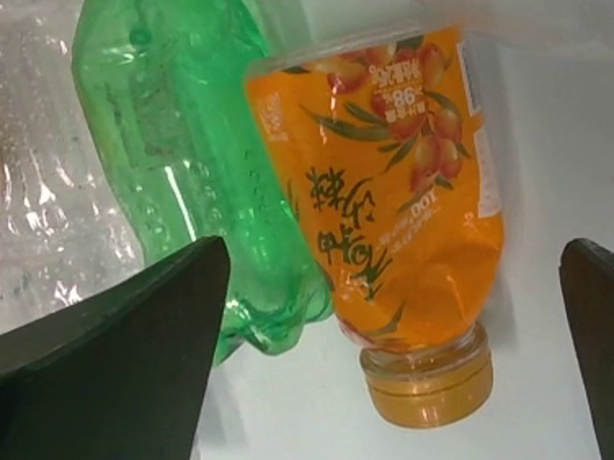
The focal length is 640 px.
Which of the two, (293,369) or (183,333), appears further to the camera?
(293,369)

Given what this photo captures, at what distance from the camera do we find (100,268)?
235 millimetres

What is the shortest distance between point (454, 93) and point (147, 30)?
3.64 inches

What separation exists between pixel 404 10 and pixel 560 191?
0.076 meters

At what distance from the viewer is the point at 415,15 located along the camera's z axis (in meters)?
0.196

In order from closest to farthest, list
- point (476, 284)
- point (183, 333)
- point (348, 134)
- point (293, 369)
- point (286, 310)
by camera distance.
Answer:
1. point (183, 333)
2. point (348, 134)
3. point (476, 284)
4. point (286, 310)
5. point (293, 369)

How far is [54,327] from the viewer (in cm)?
10.1

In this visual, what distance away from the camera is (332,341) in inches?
9.86

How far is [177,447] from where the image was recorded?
0.418 feet

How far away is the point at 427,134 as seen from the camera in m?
0.155

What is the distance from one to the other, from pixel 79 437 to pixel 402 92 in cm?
9.8

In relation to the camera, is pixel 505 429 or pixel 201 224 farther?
pixel 505 429

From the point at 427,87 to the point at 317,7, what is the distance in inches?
2.97

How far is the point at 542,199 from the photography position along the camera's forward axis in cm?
19.2

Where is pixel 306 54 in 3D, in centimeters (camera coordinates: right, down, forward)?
(0.0, -4.2, 15.2)

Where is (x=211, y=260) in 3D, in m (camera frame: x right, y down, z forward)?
(-0.021, 0.006, 0.147)

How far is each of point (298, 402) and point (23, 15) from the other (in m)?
0.173

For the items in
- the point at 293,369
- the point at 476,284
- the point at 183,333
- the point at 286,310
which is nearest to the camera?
the point at 183,333

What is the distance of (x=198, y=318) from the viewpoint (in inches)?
5.44

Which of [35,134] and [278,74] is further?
[35,134]

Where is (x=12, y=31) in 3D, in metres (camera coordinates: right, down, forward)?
(-0.094, -0.064, 0.215)

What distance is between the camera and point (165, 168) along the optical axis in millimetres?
193

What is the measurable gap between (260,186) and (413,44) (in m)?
0.069
